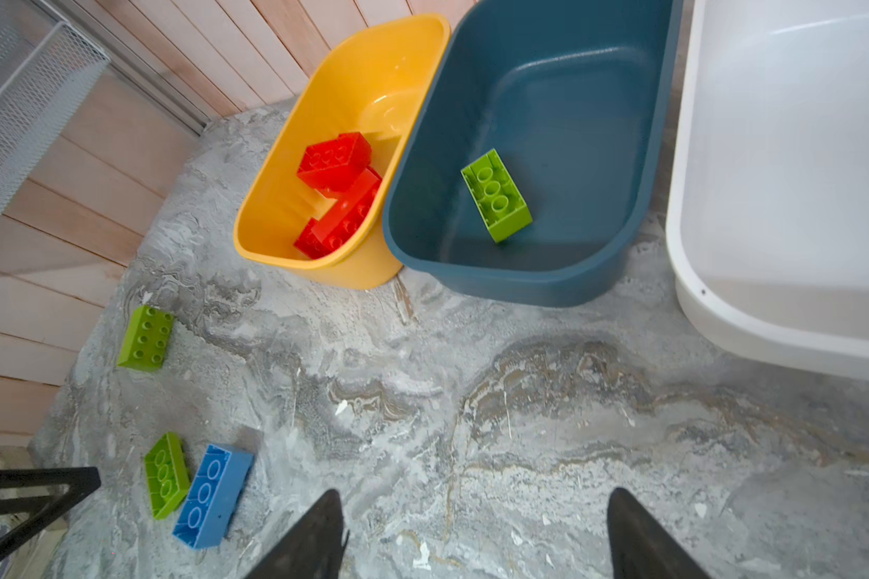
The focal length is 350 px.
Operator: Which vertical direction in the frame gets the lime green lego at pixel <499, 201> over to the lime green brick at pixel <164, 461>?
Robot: down
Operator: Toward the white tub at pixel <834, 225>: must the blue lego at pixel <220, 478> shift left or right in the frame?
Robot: right
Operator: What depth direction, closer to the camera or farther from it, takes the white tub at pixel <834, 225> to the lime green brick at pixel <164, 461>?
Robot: farther
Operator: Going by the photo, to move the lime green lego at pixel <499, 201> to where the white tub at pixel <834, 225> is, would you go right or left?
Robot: right
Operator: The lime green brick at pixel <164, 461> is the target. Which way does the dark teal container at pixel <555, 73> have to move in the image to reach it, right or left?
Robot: left
